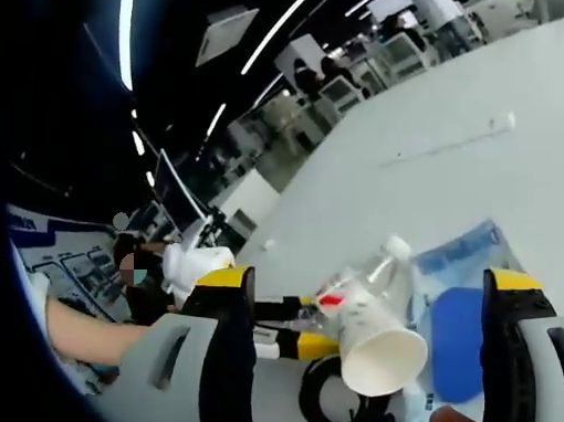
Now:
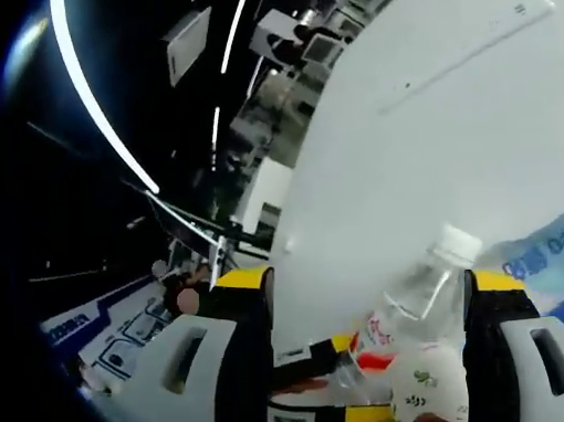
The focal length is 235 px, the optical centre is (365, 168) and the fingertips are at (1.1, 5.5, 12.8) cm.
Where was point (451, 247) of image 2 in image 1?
[393, 247]
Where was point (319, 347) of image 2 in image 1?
[289, 299]
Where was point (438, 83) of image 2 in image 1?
[419, 159]
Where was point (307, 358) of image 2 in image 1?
[280, 302]
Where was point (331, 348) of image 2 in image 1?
[298, 301]
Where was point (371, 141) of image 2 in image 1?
[360, 186]
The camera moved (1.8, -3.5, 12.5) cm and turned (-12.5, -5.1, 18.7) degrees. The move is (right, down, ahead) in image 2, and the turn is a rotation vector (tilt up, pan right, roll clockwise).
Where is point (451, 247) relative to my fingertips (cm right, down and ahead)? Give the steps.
Same point in image 1: (393, 247)
Lens distortion: small
Without the rotation = (393, 247) rotated by (12.5, 5.1, -18.7) degrees = (428, 179)
Disparity in y = 179 - 247 = -68 px
Pixels from centre = 179 - 168 = 11 px
Depth = (focal length × move down - pixels from centre × move ahead) / disparity = (235 × (-3.5) - 11 × 12.5) / (-68) = (-822.5 - 137.5) / (-68) = -960 / (-68) = 14.1 cm
Right of the camera ≈ 5.7 cm
Down from the camera ≈ 5.2 cm
Offset = (right, down, depth) - fingertips = (5.7, 5.2, 14.1) - (1.1, 5.5, 12.8) = (4.6, -0.3, 1.3) cm
Is that point where the fingertips would close? maybe
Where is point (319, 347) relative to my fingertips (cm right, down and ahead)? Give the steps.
Same point in image 1: (289, 299)
Lens distortion: too large to triangulate
Depth by eye ≈ 16.6 cm
Right of the camera ≈ -4.2 cm
Down from the camera ≈ 16.5 cm
Offset = (right, down, depth) - fingertips = (-4.2, 16.5, 16.6) - (1.1, 5.5, 12.8) = (-5.3, 11.0, 3.8) cm
Is that point where the fingertips would close? no
